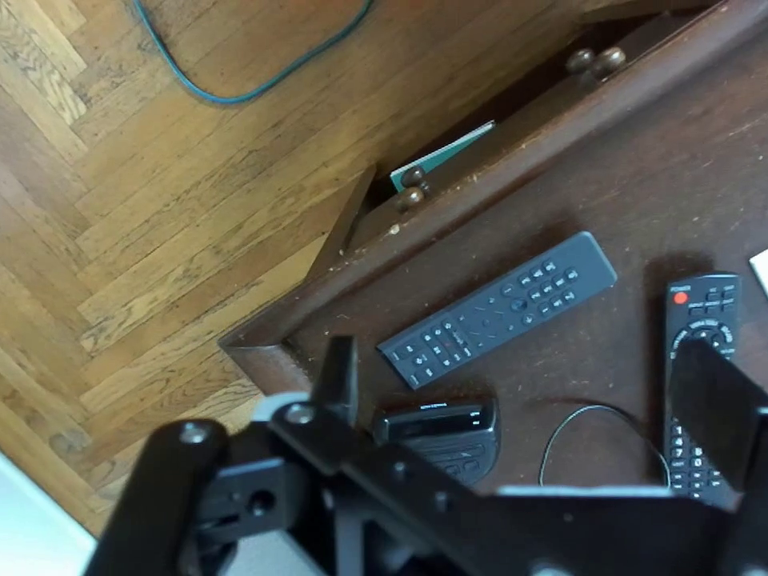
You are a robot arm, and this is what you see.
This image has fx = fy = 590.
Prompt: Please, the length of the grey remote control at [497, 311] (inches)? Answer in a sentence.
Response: Lengthwise, the grey remote control at [497, 311] comes in at around 6.7 in.

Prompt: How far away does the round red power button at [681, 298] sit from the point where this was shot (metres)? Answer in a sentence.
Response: Looking through the camera, the round red power button at [681, 298] is about 0.399 m away.

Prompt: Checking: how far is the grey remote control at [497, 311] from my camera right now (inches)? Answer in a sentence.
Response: The estimated depth of the grey remote control at [497, 311] from the camera is 16.2 in.

